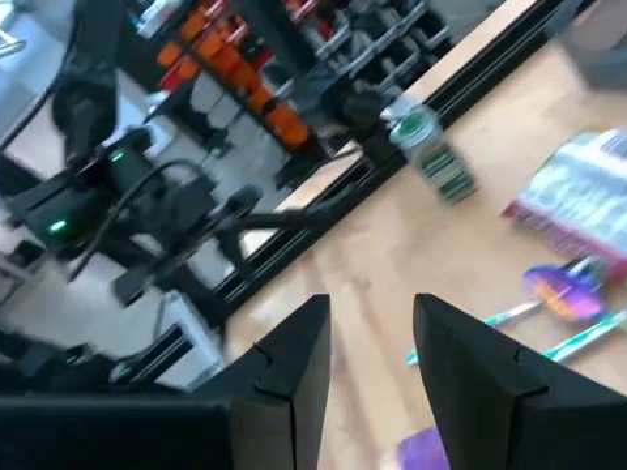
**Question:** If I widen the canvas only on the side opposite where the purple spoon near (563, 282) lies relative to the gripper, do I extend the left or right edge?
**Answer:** Left.

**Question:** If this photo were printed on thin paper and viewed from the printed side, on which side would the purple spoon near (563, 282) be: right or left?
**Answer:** Right.

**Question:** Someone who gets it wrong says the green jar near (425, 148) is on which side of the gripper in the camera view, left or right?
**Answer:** Left.

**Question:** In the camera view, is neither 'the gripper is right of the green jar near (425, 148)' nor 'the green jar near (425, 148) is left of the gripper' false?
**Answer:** No.

